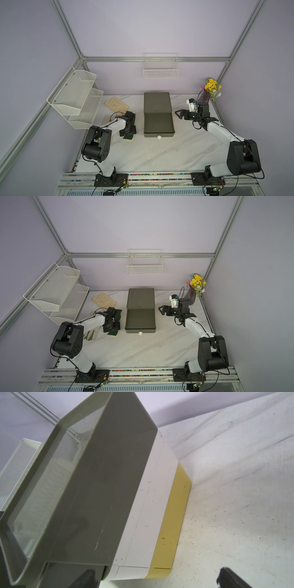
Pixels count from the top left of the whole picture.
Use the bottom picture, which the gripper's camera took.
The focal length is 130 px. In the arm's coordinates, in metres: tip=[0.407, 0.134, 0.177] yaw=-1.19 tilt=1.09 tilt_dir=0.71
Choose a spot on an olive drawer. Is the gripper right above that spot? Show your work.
Olive drawer: at (84, 487)
Going straight down, the gripper lands at: (209, 580)
Offset right in the picture ≈ -0.044 m
Offset up in the picture ≈ 0.061 m
Picture right, in the arm's axes = (cos(yaw), sin(yaw)) = (cos(-1.19), sin(-1.19)) = (0.372, -0.928)
Picture up, in the arm's axes = (-sin(yaw), cos(yaw)) = (0.928, 0.372)
Move = offset right × picture right + offset up × picture up = -0.044 × (0.372, -0.928) + 0.061 × (0.928, 0.372) = (0.040, 0.064) m
New position = tip + move = (0.407, 0.134) + (0.040, 0.064) = (0.447, 0.198) m
Distance to move = √(0.040² + 0.064²) = 0.075 m
Lined up (within 0.02 m)? 0.075 ≥ 0.02, so no
